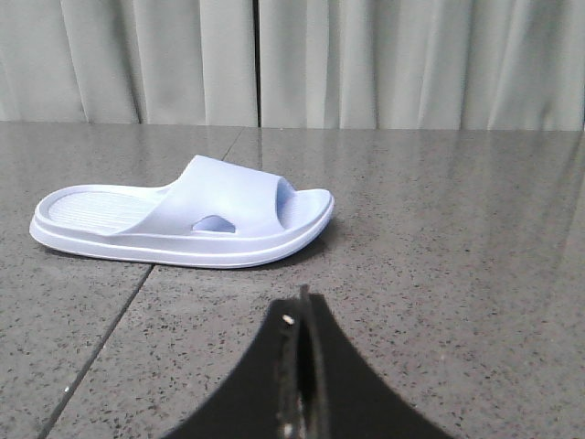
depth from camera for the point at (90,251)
The point at (90,251) sits about 33.4 cm away.
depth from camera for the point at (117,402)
The point at (117,402) sits about 21.4 cm away.
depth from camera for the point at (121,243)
The point at (121,243) sits about 33.0 cm away.
